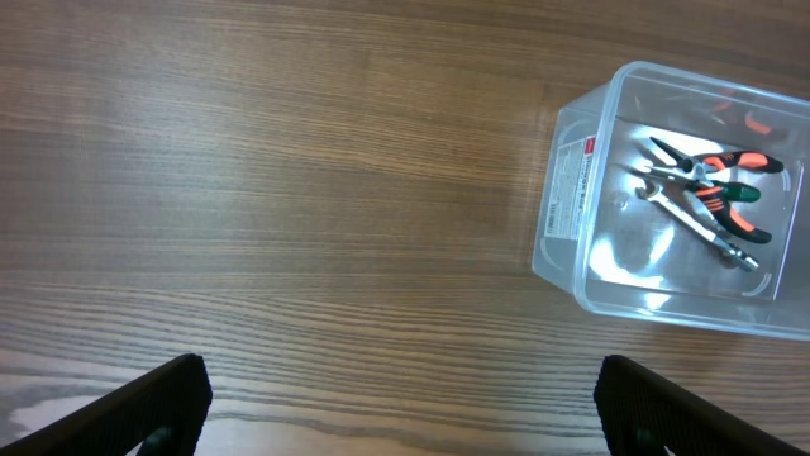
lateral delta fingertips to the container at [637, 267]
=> right 23.4 cm
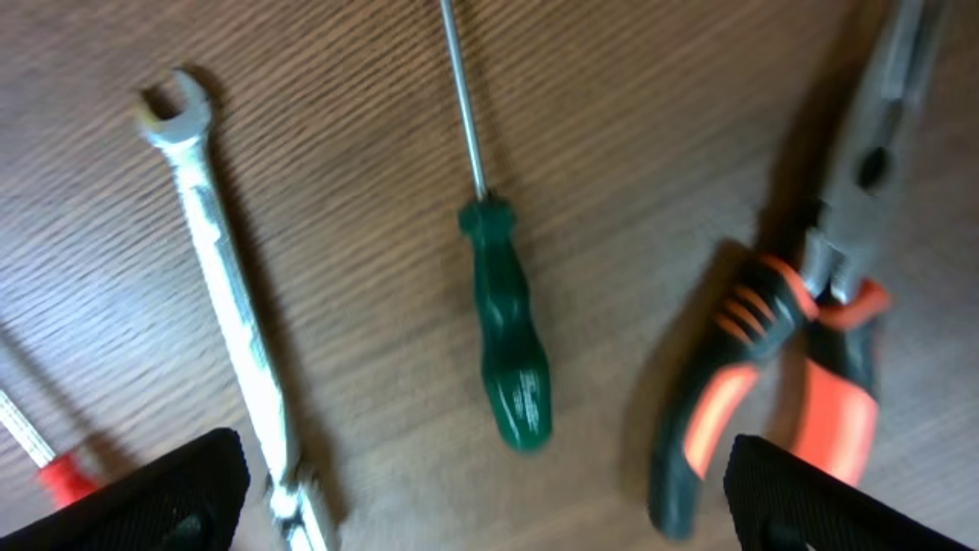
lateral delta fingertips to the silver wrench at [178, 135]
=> left 8.1 cm
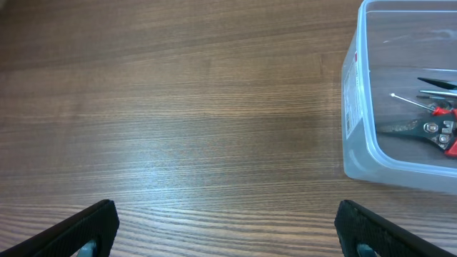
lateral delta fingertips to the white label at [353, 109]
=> right 13.0 cm
